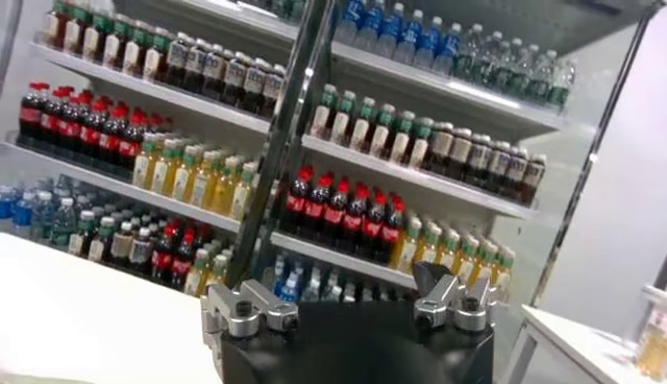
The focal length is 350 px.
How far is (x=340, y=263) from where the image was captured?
47.31 inches

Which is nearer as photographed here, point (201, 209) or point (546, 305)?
point (201, 209)

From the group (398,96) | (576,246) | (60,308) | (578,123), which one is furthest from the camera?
(576,246)

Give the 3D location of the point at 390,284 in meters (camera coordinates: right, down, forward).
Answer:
(0.222, 0.369, 1.449)

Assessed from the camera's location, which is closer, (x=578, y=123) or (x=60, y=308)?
(x=60, y=308)

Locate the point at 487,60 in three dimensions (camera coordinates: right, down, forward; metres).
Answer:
(0.530, -0.480, 1.213)

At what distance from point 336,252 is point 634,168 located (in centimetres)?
164.3

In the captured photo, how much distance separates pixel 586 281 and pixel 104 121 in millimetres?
2348

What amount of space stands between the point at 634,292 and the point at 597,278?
0.745 ft

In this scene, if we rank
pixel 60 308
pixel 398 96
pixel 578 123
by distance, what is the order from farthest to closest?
pixel 398 96, pixel 578 123, pixel 60 308

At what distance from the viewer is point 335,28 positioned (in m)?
1.159

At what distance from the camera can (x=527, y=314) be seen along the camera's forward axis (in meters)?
1.036

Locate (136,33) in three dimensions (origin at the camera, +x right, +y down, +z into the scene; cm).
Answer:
(-69.7, -56.1, 118.6)

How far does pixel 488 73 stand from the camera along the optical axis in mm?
1229

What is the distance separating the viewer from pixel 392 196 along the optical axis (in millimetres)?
1414

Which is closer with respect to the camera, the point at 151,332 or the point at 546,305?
the point at 151,332

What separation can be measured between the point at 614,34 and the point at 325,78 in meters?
1.003

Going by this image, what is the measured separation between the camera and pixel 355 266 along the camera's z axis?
120.4 centimetres

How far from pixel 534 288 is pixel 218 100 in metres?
1.266

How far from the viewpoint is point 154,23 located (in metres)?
1.481

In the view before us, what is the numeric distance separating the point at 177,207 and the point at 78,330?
887mm

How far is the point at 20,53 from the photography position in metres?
1.704

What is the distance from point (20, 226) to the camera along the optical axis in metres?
1.199
